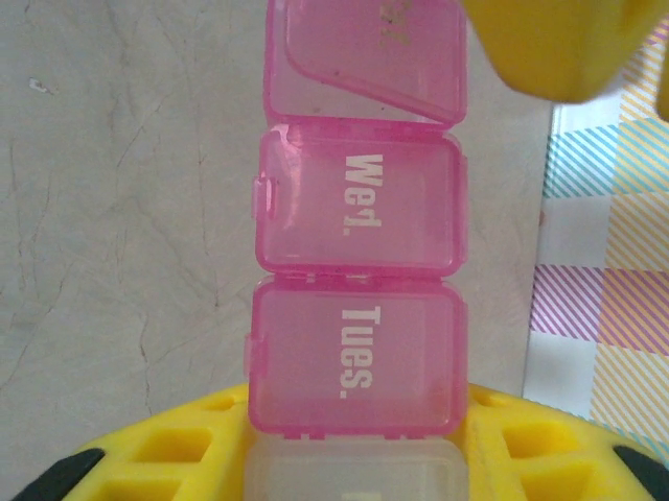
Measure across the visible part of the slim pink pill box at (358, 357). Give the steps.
True size: about 4.0 cm
Edges: (247, 357), (465, 357)
Size in pixels = 465 - 247 = 218 px
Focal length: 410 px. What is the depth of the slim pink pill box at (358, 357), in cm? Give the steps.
Distance = focal length * true size / size in pixels = 410 * 4.0 / 218 = 7.5 cm
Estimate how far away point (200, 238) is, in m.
0.272
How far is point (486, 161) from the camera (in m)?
0.461
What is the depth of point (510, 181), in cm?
49.1
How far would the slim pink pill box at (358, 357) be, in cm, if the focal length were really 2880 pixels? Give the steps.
Distance = focal length * true size / size in pixels = 2880 * 4.0 / 218 = 52.8 cm
